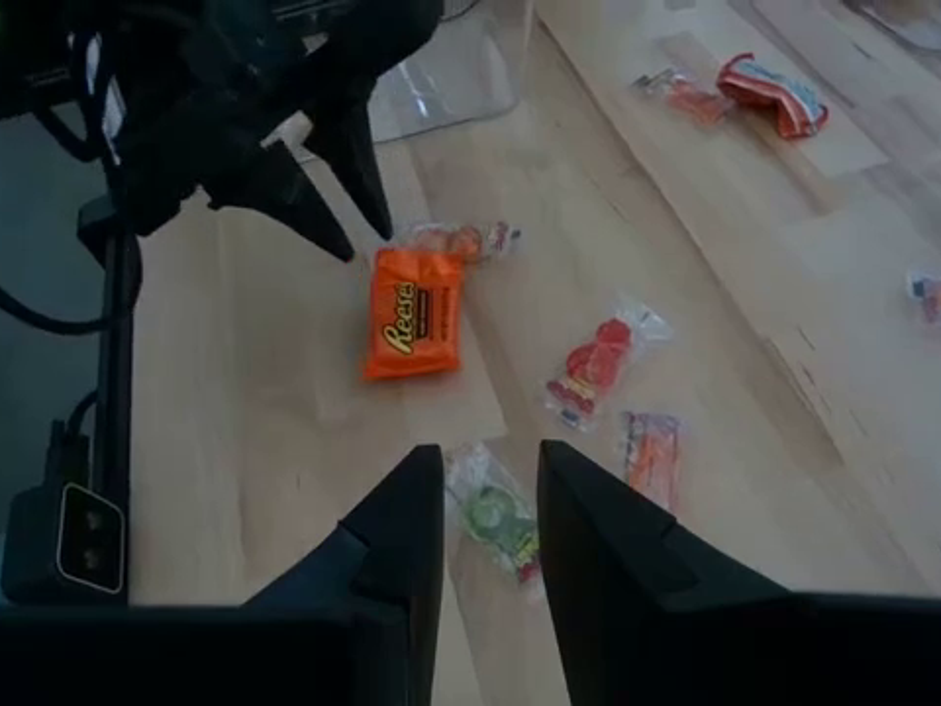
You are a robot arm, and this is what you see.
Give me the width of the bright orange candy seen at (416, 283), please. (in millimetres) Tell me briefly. Edge to edge, the bright orange candy seen at (416, 283) spans 49 mm.
